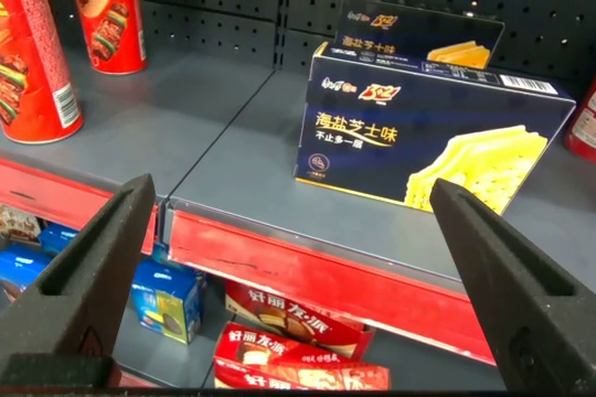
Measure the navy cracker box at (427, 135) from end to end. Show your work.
Physical span ≈ 16.9 cm
Edges: (305, 115), (540, 154)
Span in pixels = √((540 - 305)² + (154 - 115)²) = 238 px
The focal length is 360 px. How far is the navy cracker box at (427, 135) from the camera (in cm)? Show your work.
Depth = focal length × physical span / span in pixels = 360 × 16.9 / 238 = 25.6 cm
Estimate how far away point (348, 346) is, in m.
0.575
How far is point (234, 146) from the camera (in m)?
0.345
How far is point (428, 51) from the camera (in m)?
0.396
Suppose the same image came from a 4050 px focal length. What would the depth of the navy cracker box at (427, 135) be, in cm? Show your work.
Depth = focal length × physical span / span in pixels = 4050 × 16.9 / 238 = 287.6 cm
